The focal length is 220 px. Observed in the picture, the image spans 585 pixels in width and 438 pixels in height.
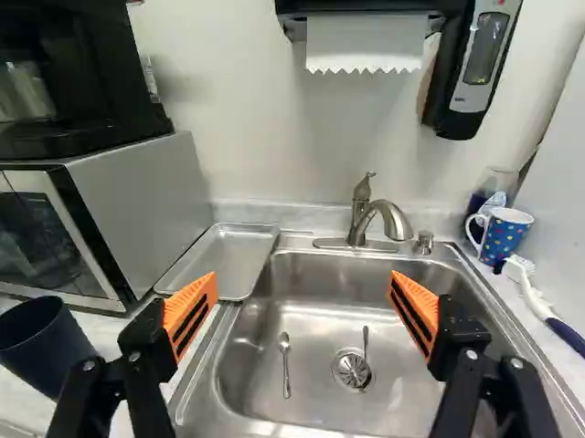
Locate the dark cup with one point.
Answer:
[41,341]

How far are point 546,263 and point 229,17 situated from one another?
95.8 centimetres

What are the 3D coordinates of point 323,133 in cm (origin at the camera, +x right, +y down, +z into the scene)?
(6.4, -27.3, 62.7)

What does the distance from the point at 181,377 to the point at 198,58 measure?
72.8 centimetres

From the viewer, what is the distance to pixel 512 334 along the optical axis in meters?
0.416

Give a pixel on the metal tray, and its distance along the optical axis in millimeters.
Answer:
(224, 259), 631 millimeters

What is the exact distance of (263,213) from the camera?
2.459ft

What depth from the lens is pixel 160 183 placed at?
50.3 centimetres

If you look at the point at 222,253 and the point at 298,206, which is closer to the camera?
the point at 222,253

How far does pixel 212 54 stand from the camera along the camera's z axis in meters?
0.557

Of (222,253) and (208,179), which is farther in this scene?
(208,179)

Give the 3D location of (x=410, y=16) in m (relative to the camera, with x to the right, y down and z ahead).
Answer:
(0.183, -0.353, 0.352)

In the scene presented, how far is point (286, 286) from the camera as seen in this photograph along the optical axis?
27.30 inches

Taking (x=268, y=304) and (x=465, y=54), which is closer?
(x=465, y=54)

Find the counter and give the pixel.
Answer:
(113, 330)

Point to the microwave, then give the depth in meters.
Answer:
(143,206), 0.459 meters

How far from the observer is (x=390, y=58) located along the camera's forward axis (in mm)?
377

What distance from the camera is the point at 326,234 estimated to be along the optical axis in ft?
2.414

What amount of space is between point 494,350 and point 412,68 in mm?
570

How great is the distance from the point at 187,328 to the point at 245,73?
64.6 centimetres

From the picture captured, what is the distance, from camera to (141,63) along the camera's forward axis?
481 mm
